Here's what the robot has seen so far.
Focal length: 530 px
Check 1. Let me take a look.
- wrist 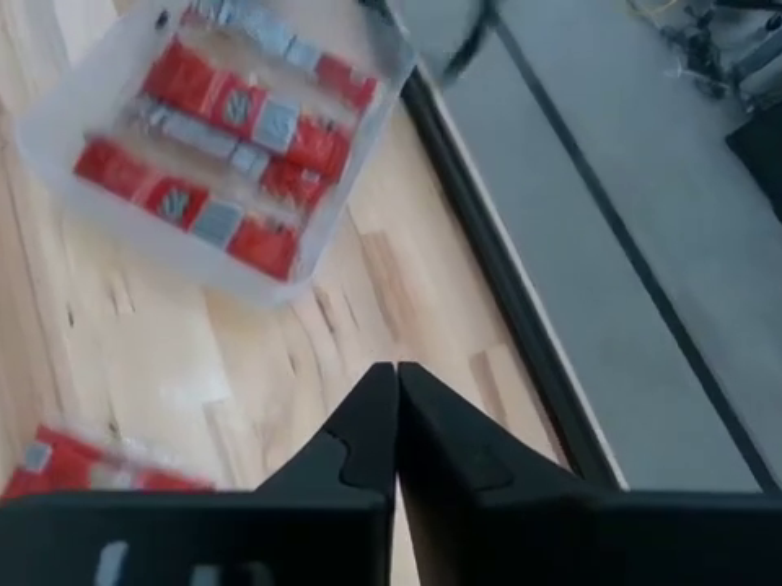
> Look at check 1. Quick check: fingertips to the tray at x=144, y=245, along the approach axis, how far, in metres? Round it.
0.25m.
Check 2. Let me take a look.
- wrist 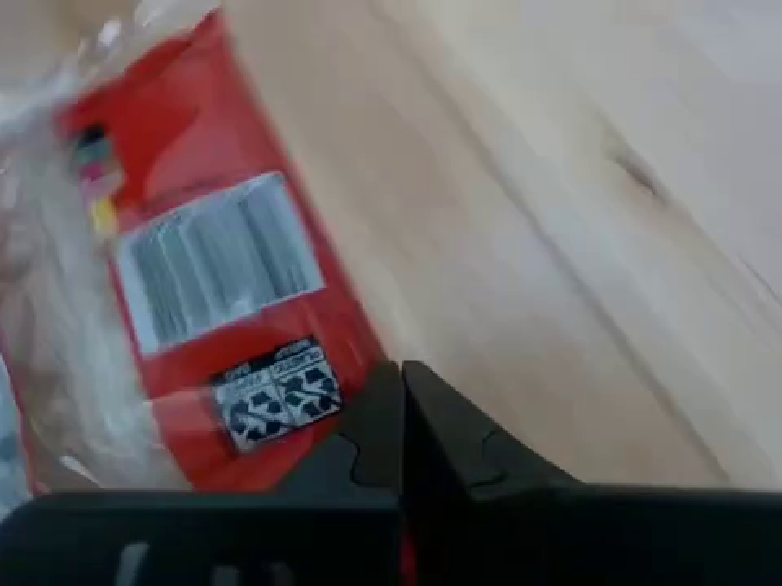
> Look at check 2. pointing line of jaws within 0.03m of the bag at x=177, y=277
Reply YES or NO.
NO.
